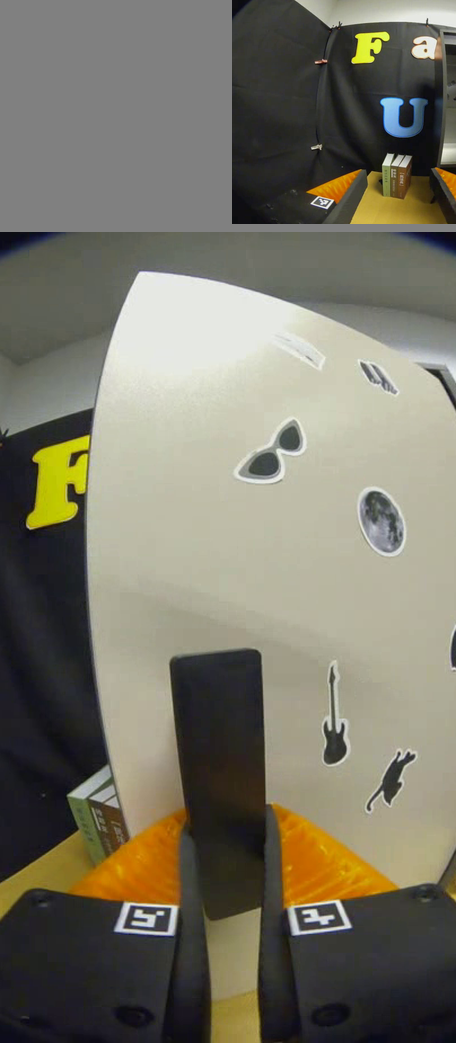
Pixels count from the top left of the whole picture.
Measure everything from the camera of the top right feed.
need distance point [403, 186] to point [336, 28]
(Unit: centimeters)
Around 142.8 centimeters.
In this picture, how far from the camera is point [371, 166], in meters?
Depth: 0.983 meters.
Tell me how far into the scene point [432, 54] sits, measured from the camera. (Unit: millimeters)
The camera is 736 millimeters from point [432, 54].
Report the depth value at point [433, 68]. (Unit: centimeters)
73.4 centimeters, roughly.
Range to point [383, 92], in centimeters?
I'd estimate 89.9 centimeters.
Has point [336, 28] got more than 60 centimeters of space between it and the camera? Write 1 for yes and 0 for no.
1
